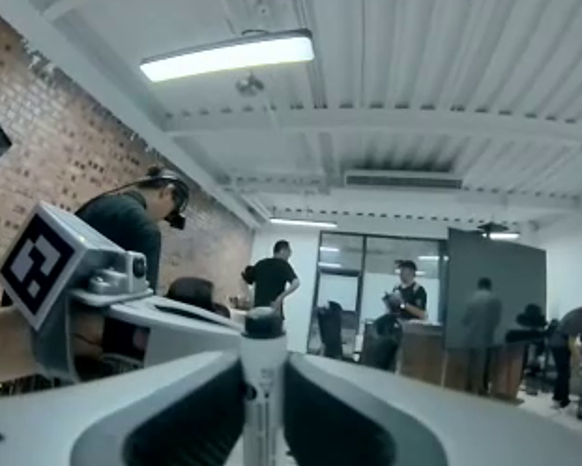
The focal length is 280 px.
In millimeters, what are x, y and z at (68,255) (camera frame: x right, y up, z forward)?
(-144, -17, 153)

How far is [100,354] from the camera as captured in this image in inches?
6.40

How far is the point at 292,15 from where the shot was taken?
1.571m

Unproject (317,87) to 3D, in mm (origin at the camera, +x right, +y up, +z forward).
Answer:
(244, 1264, 2265)

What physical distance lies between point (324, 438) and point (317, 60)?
7.716ft

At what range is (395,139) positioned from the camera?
9.613 feet

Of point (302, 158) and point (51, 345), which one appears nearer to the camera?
point (51, 345)

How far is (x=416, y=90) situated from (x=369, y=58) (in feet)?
1.778

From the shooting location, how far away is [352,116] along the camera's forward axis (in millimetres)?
2468

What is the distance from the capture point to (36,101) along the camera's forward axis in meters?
1.379

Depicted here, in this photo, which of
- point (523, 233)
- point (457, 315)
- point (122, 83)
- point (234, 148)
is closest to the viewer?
point (457, 315)

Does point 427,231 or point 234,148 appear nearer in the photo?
point 234,148

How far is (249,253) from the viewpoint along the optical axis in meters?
5.694

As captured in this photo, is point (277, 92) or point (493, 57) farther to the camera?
point (277, 92)

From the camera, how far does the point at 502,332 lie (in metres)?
1.675

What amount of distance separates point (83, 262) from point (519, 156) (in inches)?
156.24

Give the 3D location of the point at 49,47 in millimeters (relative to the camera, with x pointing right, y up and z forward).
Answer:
(-1714, 1307, 1345)

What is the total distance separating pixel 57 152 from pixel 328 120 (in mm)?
2311

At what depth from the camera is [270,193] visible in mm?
4235

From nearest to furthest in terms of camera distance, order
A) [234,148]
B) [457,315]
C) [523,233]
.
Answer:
1. [457,315]
2. [234,148]
3. [523,233]

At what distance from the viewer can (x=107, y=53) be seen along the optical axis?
1.829 meters

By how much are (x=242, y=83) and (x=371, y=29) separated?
0.975m

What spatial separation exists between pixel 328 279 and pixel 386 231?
1.235 meters
